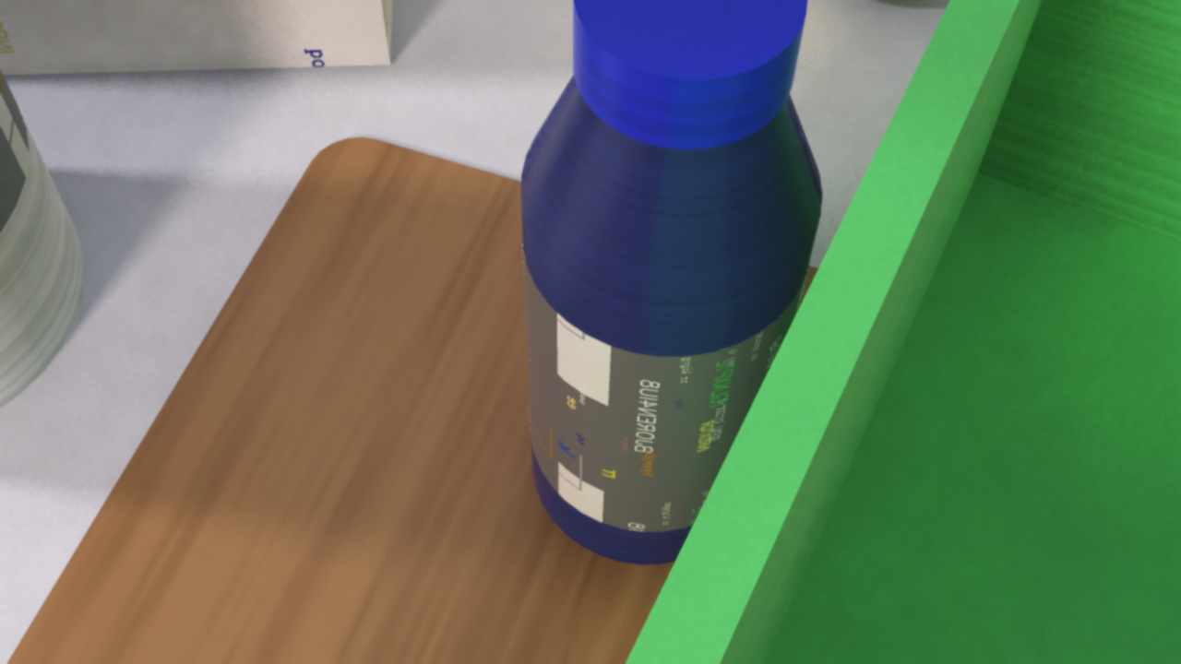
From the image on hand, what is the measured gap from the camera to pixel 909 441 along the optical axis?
0.952 ft

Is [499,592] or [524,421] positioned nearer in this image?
[499,592]

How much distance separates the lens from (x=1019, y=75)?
0.988 feet

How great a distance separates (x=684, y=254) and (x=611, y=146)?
0.060 feet

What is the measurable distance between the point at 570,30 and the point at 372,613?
158 mm

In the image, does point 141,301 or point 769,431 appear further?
point 141,301

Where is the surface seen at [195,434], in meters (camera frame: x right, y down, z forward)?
(-0.080, 0.021, 0.292)

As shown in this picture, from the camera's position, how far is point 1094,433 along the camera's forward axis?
292mm

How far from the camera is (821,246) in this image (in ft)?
1.055

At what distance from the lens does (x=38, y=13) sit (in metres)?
0.329

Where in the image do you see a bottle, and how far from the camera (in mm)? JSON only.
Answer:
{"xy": [661, 258], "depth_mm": 199}

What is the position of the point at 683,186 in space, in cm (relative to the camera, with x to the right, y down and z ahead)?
(1.2, -1.9, 19.2)

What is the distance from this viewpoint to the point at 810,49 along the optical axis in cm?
35.5

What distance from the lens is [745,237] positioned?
0.655 ft

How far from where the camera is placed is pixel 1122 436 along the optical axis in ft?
0.956

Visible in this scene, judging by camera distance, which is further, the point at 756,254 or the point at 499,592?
the point at 499,592

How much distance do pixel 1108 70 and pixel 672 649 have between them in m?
0.195

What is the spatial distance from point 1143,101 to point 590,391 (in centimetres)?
14.0
